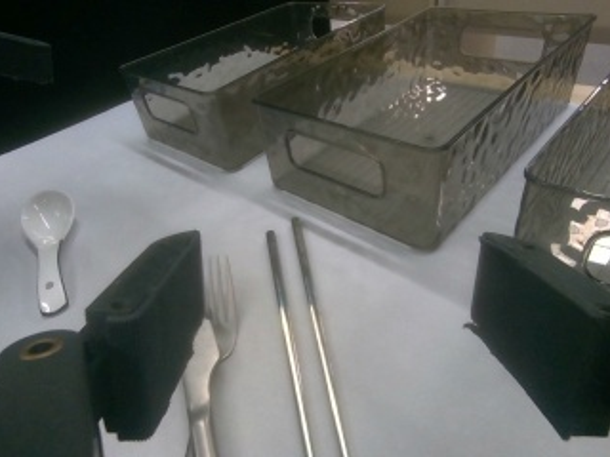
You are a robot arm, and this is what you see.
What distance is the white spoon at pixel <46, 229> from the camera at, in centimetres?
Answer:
~33.1 cm.
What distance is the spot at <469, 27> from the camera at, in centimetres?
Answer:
~42.2 cm.
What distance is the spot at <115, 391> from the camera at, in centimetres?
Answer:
~6.6 cm.
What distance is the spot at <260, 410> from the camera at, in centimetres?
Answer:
~20.1 cm.
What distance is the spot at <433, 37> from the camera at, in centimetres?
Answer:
~44.7 cm.
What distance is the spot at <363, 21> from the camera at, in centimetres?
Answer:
~43.9 cm.
